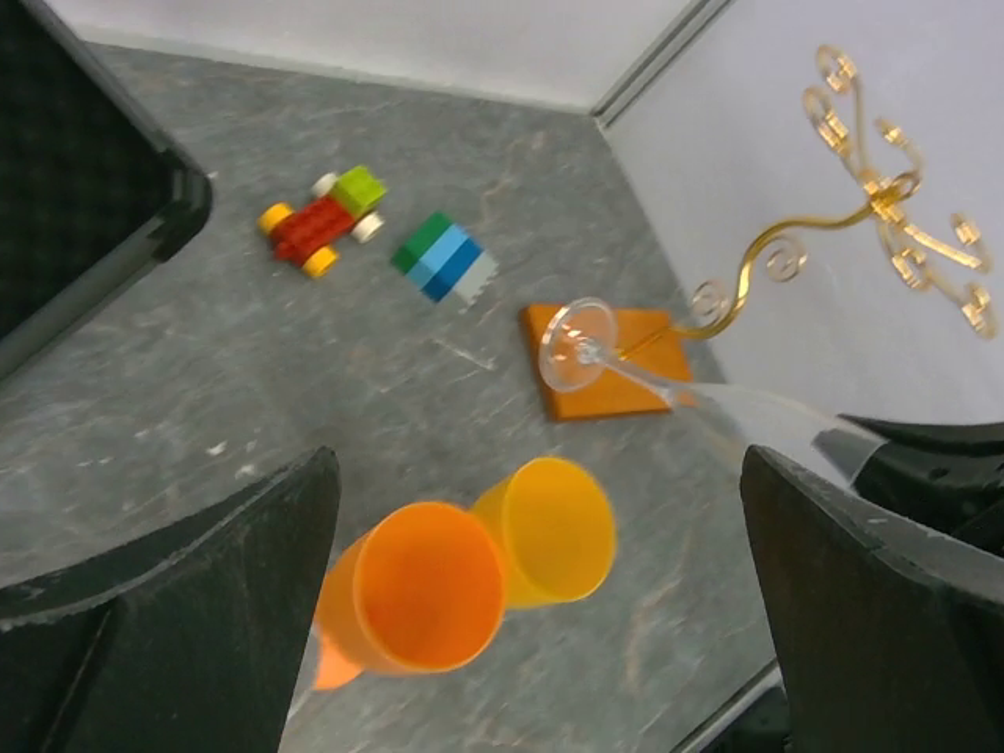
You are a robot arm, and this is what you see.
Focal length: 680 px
The vector from the toy car at (320, 220) to the green-and-blue block at (446, 254) has a length of 4.5 inches.
The z-distance from the camera to the green-and-blue block is 24.3 inches.
For the green-and-blue block, the width is 2.8 inches.
Of the orange cup and the toy car, the camera is closer to the orange cup.
